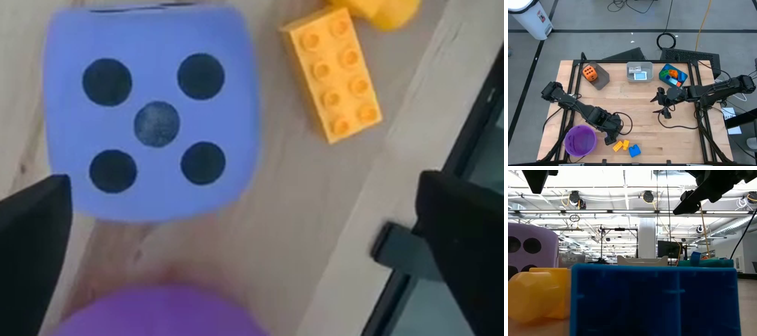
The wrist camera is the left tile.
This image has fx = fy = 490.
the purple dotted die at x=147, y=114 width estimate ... 7.6cm
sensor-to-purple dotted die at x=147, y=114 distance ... 17.5cm
